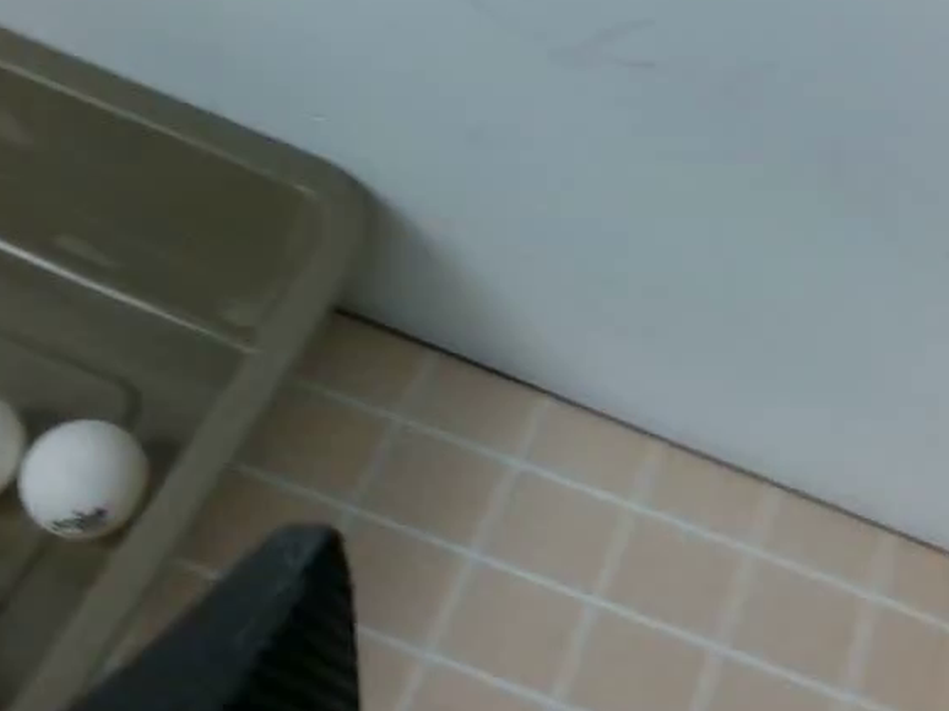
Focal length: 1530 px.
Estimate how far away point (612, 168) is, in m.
0.471
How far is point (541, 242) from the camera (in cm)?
51.8
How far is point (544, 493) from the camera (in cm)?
56.7
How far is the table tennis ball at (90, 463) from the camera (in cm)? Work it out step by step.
Physical span ≈ 3.8 cm
Endpoints: (56, 532), (111, 423)
Span in pixels = √((111 - 56)² + (532 - 423)²) = 122 px
Distance = focal length × physical span / span in pixels = 1530 × 3.8 / 122 = 47.7 cm
